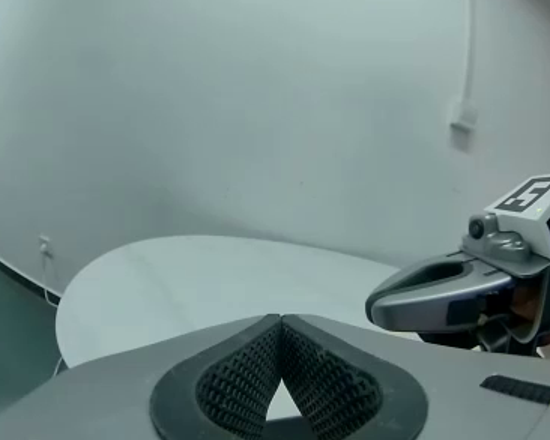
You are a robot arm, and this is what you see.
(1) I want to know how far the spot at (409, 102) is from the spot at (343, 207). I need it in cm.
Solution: 42.8 centimeters
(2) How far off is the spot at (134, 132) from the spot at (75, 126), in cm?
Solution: 32.1 centimeters
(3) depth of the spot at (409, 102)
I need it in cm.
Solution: 63.8 centimeters
